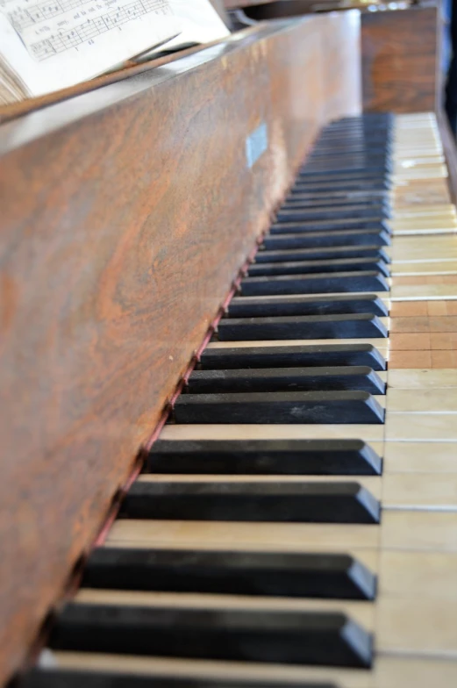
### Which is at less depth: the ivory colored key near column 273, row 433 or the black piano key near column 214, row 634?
the black piano key

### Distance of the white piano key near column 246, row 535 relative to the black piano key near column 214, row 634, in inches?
approx. 1.9 in

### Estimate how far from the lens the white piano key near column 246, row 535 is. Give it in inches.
approx. 15.8 in

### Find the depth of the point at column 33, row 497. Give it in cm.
approx. 36.4 cm

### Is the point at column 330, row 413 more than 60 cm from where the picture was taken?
nope

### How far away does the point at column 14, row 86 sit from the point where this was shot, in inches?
approx. 17.8 in

